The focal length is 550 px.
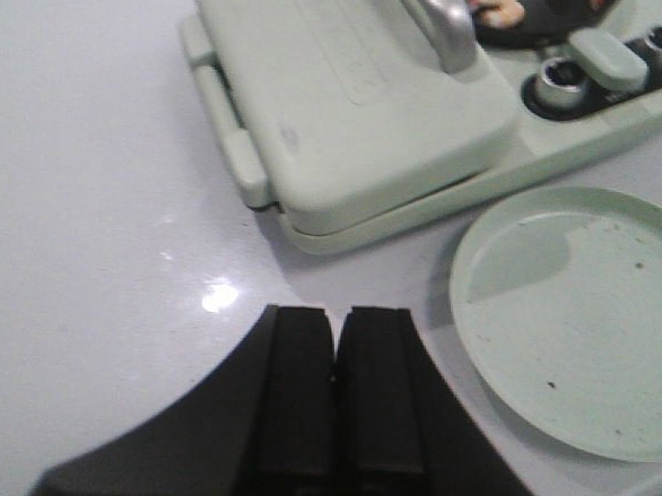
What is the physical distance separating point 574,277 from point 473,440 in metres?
0.340

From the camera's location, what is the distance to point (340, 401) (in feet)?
0.314

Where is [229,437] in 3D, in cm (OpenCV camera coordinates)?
(-1.3, 2.4, 7.3)

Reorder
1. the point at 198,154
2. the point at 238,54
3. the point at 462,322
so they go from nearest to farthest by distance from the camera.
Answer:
1. the point at 462,322
2. the point at 238,54
3. the point at 198,154

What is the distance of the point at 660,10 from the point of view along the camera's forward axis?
432 mm

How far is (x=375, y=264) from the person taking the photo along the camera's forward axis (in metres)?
0.409

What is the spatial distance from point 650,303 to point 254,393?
36.3 cm

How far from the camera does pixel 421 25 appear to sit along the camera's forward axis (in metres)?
0.370

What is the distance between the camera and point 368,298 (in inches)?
15.61

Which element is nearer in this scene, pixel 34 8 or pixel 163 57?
pixel 163 57

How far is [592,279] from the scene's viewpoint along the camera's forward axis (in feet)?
1.252

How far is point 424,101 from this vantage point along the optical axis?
0.346m

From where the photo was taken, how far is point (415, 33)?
0.371 meters

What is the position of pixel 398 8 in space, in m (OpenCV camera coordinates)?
(0.047, -0.169, 0.384)

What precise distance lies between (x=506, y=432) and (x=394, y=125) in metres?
0.199

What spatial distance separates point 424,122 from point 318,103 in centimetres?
7.1

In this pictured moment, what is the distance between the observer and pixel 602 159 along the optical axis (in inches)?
17.21

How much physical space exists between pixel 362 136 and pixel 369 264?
10.6 centimetres

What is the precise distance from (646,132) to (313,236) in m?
0.253

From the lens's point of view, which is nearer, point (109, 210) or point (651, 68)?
point (651, 68)

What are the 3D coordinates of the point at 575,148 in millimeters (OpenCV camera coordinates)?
(168, -68, 378)

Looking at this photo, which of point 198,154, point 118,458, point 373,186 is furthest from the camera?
point 198,154

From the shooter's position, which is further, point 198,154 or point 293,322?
point 198,154
